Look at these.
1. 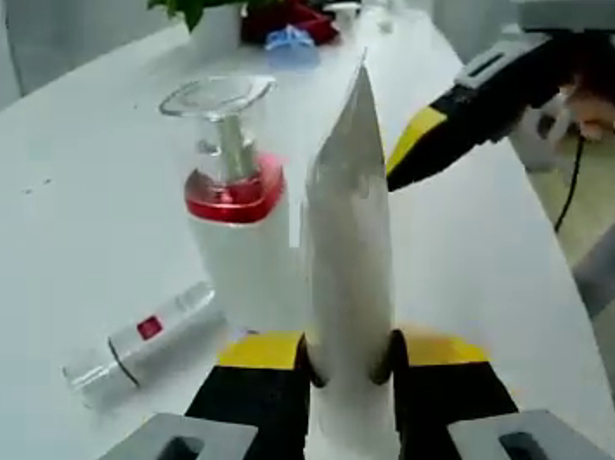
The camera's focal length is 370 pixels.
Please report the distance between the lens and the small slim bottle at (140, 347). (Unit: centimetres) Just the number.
19.9
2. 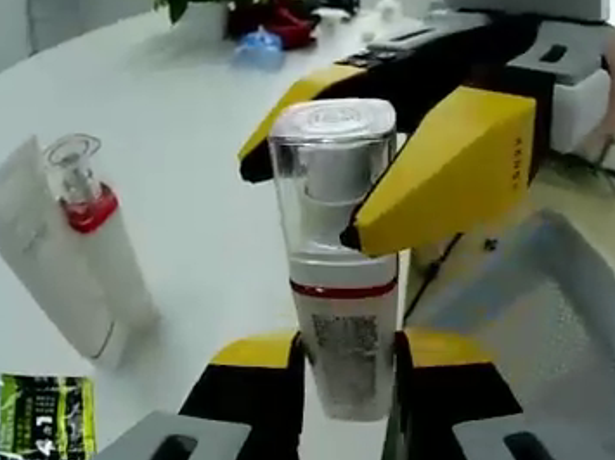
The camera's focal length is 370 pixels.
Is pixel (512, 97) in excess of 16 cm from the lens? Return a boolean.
False
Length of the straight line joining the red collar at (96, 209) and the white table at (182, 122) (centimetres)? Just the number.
38.4
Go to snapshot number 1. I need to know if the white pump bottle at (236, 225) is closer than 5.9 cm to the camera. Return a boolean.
False
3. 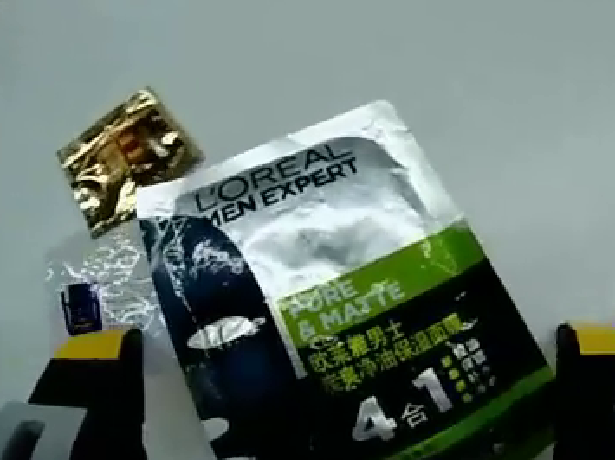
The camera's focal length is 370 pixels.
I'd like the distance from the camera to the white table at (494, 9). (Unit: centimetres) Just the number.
17.7
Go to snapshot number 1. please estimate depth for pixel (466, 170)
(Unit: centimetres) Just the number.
37.1
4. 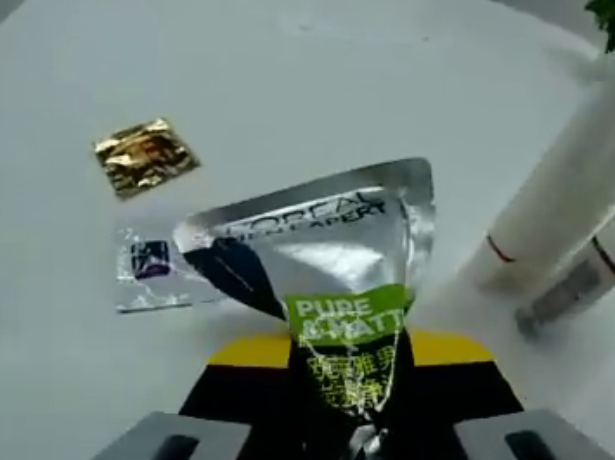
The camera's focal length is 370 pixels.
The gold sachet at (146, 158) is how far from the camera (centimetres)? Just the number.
23.9
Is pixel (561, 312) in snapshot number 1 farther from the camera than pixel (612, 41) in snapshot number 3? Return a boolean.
True
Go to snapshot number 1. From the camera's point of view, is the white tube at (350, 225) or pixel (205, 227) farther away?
pixel (205, 227)
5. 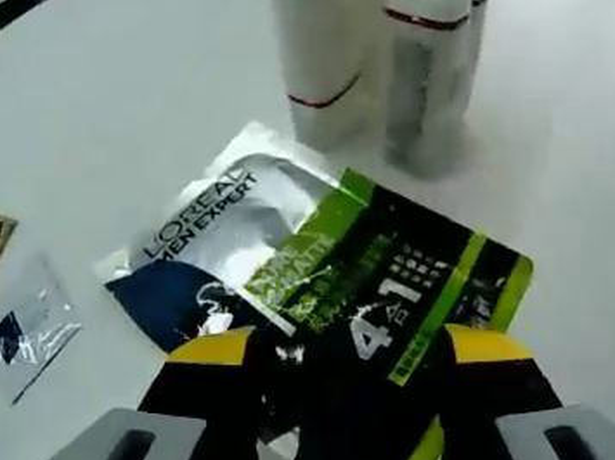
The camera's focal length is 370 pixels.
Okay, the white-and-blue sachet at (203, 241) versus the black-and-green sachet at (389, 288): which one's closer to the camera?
black-and-green sachet
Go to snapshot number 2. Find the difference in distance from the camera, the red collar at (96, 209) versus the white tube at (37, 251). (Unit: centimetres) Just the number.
4.1
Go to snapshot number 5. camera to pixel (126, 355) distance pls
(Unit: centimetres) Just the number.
13.4
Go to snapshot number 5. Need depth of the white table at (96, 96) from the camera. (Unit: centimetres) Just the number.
25.5
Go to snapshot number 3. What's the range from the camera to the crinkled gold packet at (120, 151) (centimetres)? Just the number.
16.2
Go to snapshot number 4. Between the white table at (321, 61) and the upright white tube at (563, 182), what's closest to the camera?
upright white tube
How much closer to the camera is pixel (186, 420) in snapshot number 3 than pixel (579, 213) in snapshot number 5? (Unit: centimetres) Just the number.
3.1
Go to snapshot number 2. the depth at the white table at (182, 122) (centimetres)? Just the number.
54.5
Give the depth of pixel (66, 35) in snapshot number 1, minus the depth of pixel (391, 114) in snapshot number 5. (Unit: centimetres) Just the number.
190.8
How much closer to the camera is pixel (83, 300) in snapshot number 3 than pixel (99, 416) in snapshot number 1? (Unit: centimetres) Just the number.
5.1
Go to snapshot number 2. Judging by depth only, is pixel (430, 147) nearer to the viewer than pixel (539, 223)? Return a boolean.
True
